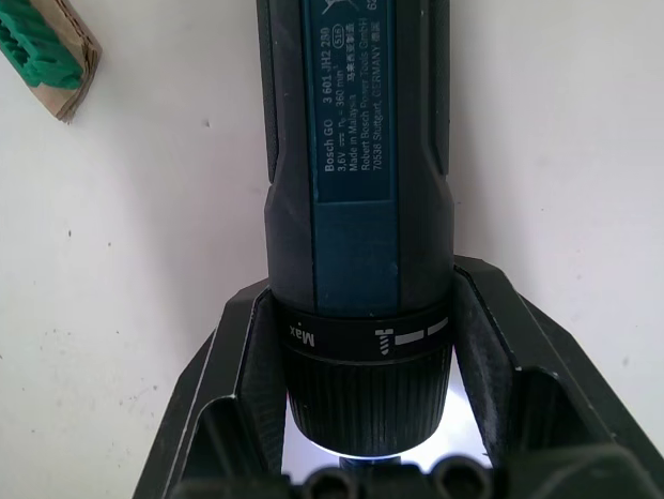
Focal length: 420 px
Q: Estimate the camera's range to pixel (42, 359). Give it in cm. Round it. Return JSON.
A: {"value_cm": 14}
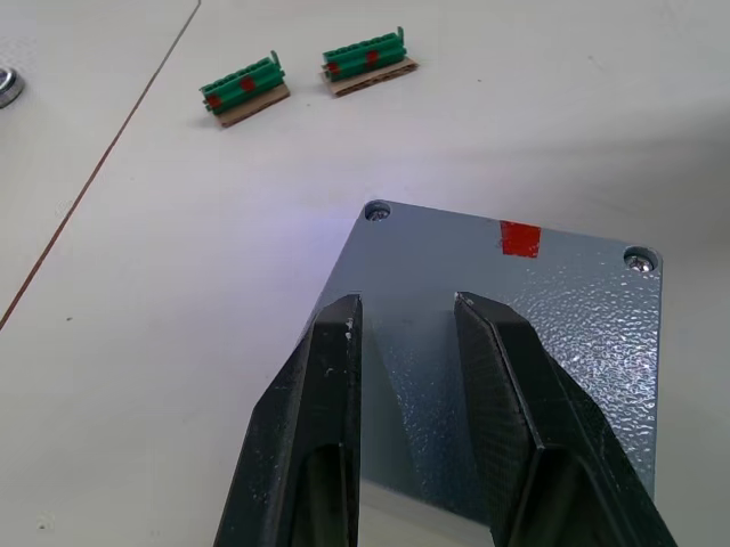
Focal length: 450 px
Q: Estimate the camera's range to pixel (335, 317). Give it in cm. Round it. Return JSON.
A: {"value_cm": 8}
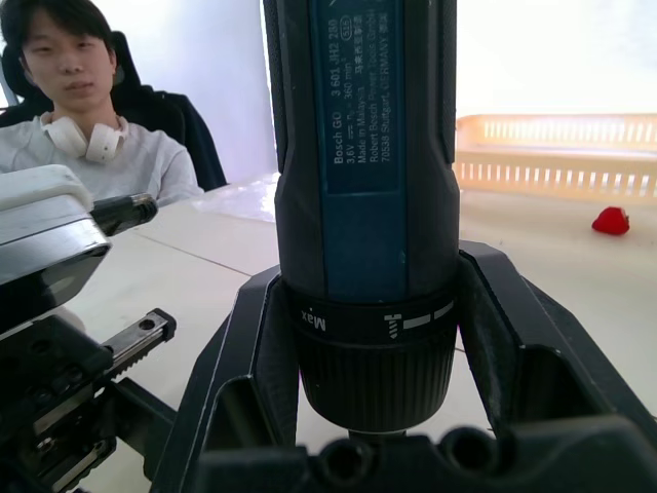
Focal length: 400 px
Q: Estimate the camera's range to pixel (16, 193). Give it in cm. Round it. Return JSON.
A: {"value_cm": 9}
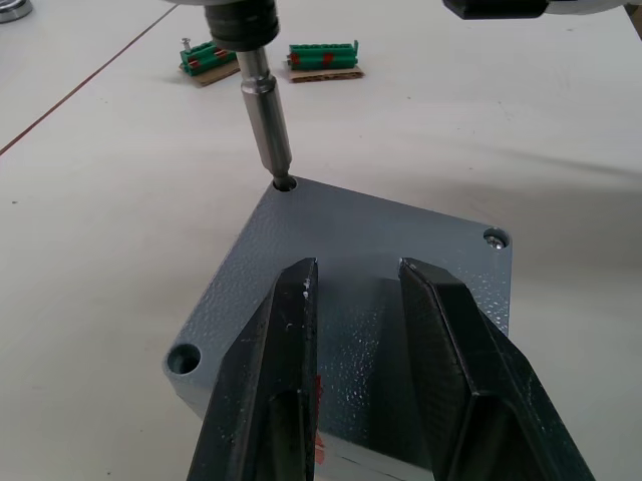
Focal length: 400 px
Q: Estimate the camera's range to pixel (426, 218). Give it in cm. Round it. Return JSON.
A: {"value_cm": 12}
